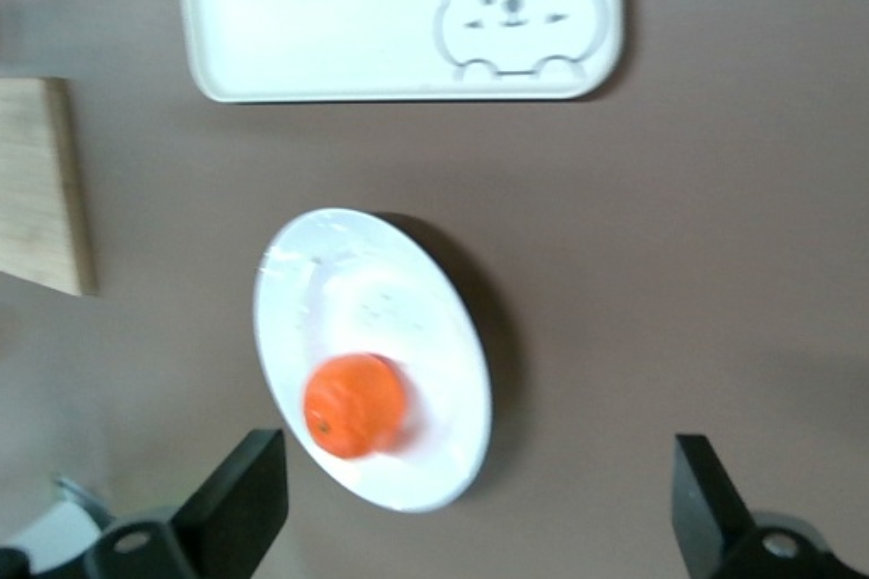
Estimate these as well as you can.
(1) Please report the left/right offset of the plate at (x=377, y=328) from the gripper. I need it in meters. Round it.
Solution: 0.10 meters left
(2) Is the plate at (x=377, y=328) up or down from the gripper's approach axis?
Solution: down
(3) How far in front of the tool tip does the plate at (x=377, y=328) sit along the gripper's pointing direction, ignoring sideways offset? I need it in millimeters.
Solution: 325 millimeters
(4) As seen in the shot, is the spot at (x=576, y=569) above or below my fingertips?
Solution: below
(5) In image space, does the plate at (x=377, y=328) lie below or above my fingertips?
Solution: above
